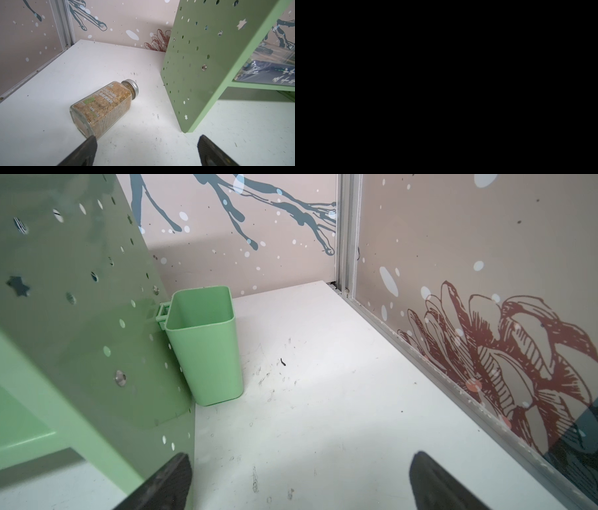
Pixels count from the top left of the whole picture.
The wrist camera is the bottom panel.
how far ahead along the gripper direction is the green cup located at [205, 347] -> Close to 4.8 in.
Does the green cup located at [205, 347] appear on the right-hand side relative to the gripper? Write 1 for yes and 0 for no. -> 0
